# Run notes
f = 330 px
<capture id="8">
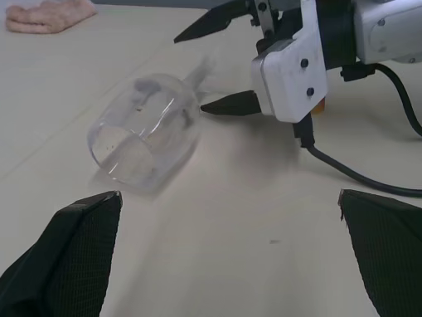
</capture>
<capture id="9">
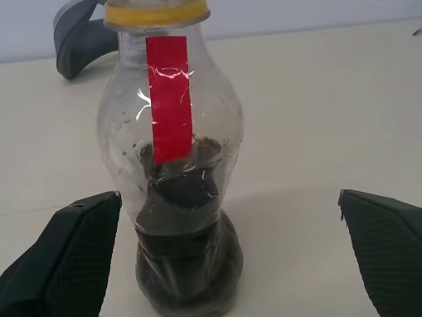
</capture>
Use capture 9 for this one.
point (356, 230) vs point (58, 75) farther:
point (58, 75)
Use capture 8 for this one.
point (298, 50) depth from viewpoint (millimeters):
203
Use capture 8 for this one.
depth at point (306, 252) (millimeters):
212
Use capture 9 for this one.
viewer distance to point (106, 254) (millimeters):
86
